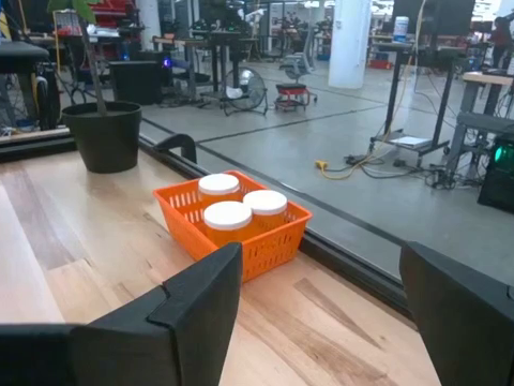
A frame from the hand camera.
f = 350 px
The separation between the fingertips and the white cap seen at [268, 203] measures 24.9 centimetres.
Measured from the fingertips, the basket seen at [270, 250] is 23.7 centimetres away.
Seen from the wrist camera, the bottle seen at [227, 214] is offset from the fingertips by 6.9 centimetres left.
